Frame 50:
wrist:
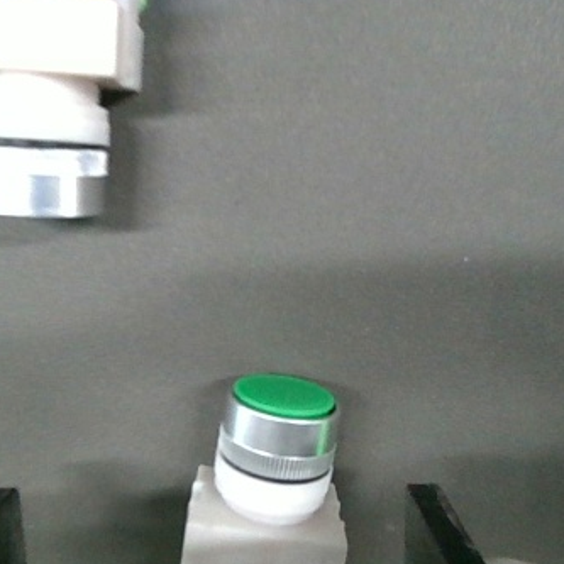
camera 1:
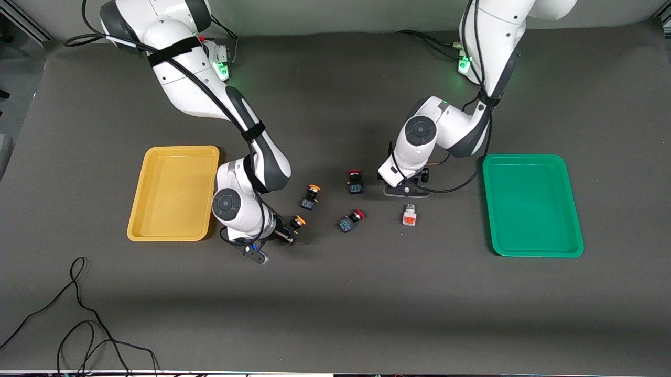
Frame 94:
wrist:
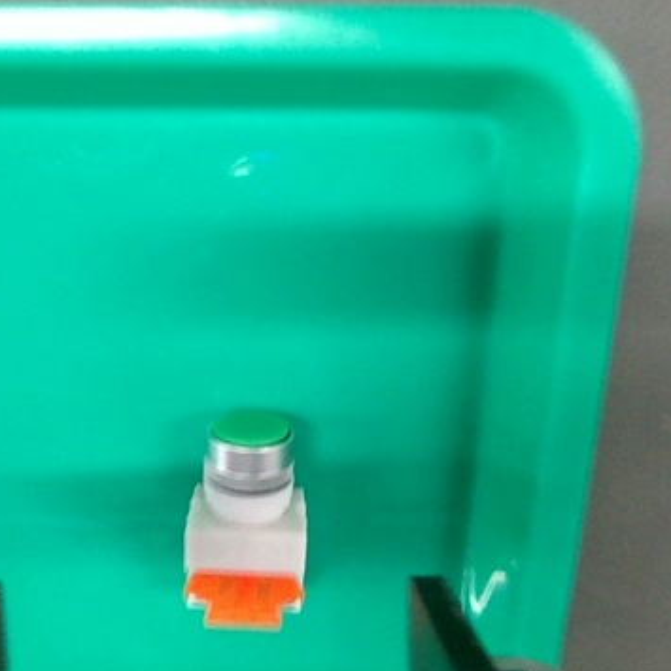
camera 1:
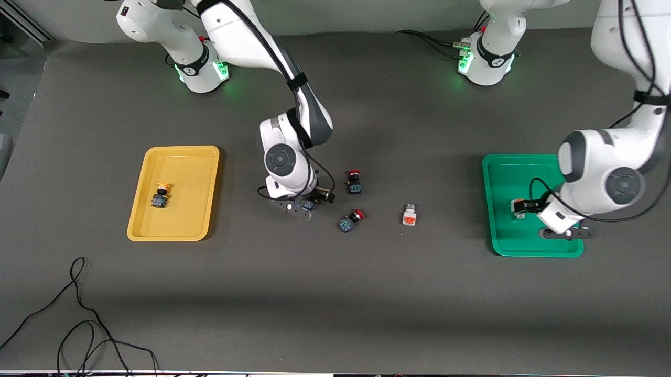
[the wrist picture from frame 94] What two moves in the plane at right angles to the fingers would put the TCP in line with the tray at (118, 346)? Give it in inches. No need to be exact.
1 inch left / 2 inches up
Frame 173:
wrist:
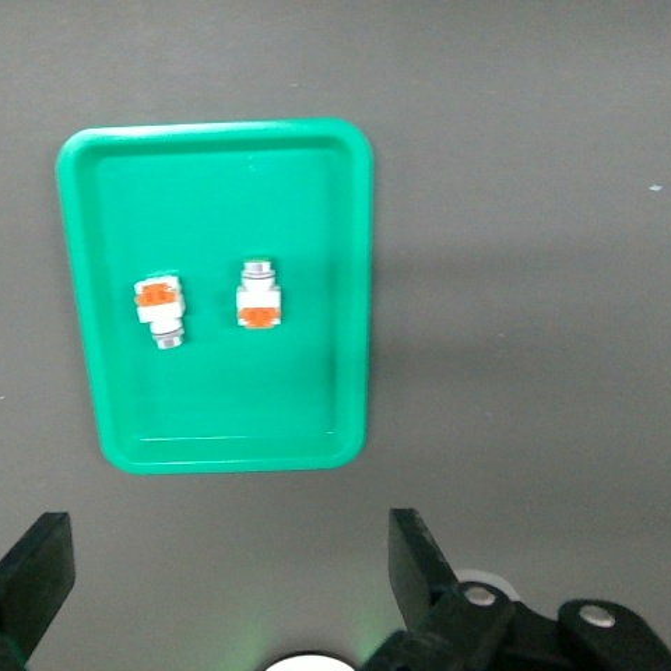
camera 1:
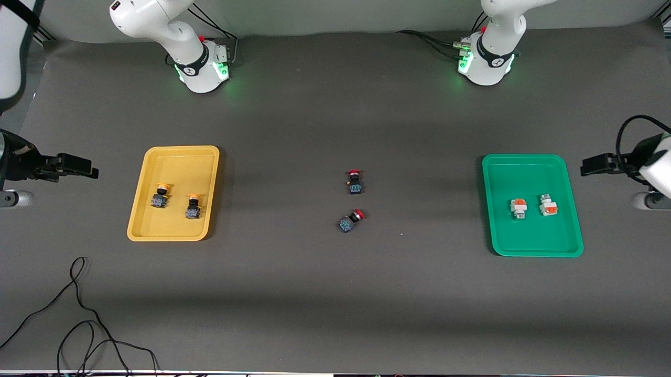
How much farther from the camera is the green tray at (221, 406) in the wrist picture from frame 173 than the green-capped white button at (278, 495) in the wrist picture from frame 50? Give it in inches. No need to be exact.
16 inches
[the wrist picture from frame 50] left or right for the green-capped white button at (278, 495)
right
